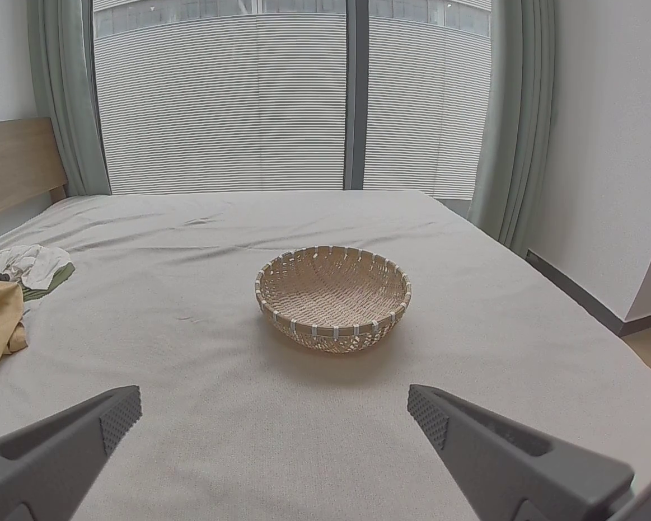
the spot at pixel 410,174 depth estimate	1.49 metres.
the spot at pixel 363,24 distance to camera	1.11 metres.
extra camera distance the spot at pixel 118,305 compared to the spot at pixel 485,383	0.10 metres.
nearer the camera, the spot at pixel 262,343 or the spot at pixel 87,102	The spot at pixel 262,343.
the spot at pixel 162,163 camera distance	1.33 metres.
